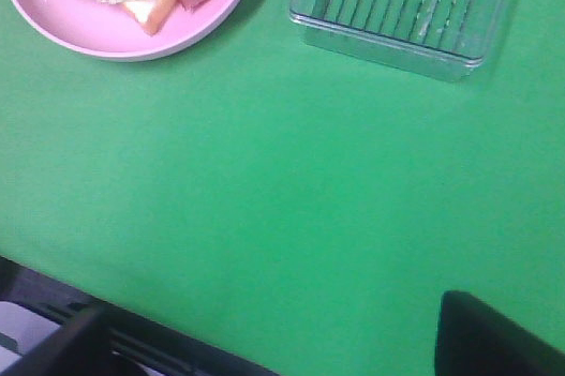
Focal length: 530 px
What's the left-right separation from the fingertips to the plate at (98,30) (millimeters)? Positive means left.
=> 122
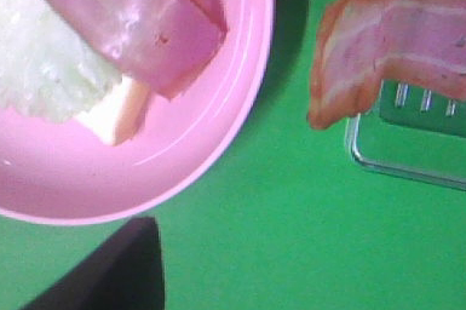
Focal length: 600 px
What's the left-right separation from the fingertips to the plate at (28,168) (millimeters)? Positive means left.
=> 131
